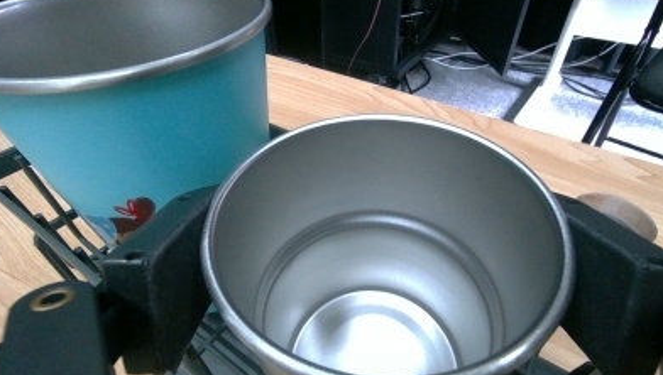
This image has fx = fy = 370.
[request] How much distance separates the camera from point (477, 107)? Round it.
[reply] 1.50 m
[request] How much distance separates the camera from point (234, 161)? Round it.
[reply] 0.10 m
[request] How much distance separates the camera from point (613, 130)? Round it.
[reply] 1.31 m
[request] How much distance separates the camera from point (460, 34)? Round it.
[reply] 1.78 m
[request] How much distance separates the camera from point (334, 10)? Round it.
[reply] 1.33 m
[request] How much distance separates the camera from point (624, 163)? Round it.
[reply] 0.29 m
